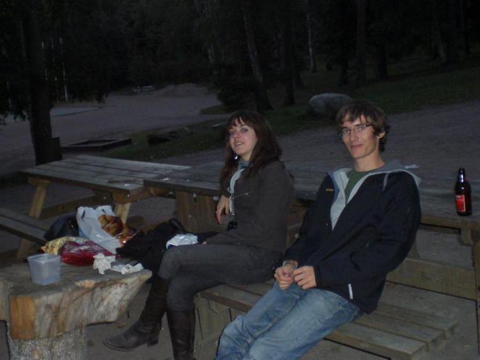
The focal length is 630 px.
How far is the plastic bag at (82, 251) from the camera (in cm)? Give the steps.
Endpoints: (63, 244), (112, 254)
Physical span: about 27.6 cm
Apparent span = sqrt((112 - 63)^2 + (254 - 244)^2) = 50 px
Distance = focal length * physical span / apparent span = 630 * 27.6 / 50 = 347.8 cm
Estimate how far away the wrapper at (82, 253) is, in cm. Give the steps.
Endpoints: (63, 243), (113, 254)
Physical span: about 27.5 cm
Apparent span = sqrt((113 - 63)^2 + (254 - 243)^2) = 51 px
Distance = focal length * physical span / apparent span = 630 * 27.5 / 51 = 339.7 cm
